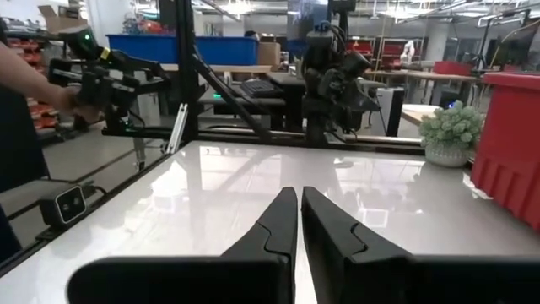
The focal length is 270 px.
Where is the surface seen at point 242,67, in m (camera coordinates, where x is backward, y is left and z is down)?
(-2.083, 0.213, -0.655)

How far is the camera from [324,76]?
2.014 ft

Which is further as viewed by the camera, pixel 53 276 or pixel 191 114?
pixel 191 114

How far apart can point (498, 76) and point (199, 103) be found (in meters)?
0.741

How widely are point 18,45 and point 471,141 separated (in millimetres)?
2993

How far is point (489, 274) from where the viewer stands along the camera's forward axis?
0.113 feet

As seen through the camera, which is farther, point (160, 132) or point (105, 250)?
point (160, 132)

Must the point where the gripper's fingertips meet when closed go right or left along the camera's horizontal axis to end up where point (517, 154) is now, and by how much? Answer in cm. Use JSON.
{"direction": "right", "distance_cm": 40.0}

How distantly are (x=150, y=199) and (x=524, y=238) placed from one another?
634mm

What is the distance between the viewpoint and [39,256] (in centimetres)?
35.9

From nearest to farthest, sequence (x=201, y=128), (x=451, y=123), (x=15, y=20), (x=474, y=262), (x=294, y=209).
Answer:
(x=474, y=262), (x=294, y=209), (x=451, y=123), (x=201, y=128), (x=15, y=20)

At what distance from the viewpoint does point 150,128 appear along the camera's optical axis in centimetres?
86.9

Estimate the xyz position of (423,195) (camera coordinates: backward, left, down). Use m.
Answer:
(-0.559, -0.315, 0.087)

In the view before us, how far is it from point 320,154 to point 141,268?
0.759 metres

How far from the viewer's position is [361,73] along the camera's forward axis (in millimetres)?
604

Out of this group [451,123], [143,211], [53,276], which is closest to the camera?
[53,276]

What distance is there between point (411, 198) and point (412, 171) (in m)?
0.155

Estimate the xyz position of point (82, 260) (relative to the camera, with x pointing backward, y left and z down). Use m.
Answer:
(-0.356, 0.248, 0.141)

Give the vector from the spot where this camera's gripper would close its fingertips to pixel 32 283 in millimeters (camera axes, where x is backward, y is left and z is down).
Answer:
(-209, 290, 134)

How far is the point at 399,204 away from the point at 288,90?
76.6 cm

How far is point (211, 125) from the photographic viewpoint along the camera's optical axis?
37.27 inches

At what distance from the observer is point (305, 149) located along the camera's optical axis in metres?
0.823

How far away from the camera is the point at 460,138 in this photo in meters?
0.646

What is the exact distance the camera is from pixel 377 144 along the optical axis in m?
0.826

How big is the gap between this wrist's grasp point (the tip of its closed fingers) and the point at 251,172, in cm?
53.8

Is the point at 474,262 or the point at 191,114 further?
the point at 191,114

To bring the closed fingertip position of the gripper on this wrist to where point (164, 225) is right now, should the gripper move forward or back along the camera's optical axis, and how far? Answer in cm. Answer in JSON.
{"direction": "forward", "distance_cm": 33.0}
